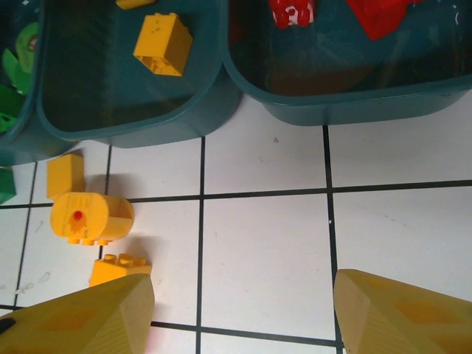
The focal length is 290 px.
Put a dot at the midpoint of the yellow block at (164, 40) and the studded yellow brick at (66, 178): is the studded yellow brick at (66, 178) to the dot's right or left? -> left
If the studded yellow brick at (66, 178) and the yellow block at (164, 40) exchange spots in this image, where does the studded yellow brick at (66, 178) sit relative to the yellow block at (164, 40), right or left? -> right
